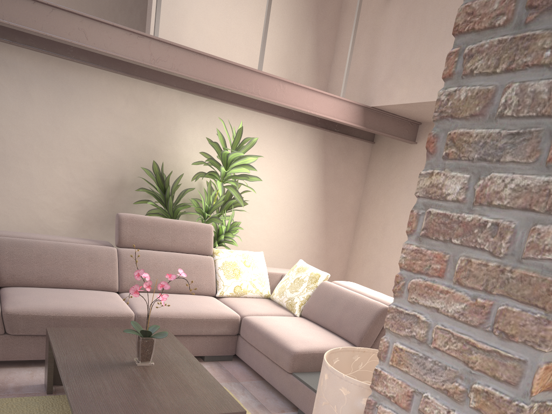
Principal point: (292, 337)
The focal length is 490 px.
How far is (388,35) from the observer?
4494 mm

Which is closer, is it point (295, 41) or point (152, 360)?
point (152, 360)

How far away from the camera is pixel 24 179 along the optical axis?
4.09 m

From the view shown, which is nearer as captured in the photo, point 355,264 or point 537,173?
point 537,173

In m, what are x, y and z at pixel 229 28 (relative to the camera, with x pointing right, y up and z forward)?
(-0.60, 2.91, 4.61)

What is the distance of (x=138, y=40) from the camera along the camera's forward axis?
3.57m

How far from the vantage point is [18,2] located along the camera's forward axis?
317 centimetres

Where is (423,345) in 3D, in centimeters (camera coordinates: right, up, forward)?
(29, -2, 107)

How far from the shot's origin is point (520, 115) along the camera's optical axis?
34.0 inches

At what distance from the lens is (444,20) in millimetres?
3939

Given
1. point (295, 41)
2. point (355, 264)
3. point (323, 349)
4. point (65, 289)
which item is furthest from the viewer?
point (355, 264)

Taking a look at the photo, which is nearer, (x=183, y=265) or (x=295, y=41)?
(x=183, y=265)

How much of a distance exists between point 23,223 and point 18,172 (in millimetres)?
418

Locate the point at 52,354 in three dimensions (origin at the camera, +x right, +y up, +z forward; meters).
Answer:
(-1.33, -0.09, 2.70)

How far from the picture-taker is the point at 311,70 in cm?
514

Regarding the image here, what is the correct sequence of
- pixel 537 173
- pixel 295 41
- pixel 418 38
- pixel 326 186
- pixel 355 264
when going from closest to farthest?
pixel 537 173 < pixel 418 38 < pixel 295 41 < pixel 326 186 < pixel 355 264

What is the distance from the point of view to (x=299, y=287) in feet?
13.2

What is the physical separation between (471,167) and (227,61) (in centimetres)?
360

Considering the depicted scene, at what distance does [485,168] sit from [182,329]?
2794 mm

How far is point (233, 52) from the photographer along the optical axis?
185 inches

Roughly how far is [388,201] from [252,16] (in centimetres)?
227

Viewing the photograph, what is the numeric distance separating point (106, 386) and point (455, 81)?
1818mm

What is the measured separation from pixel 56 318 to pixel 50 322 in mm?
38
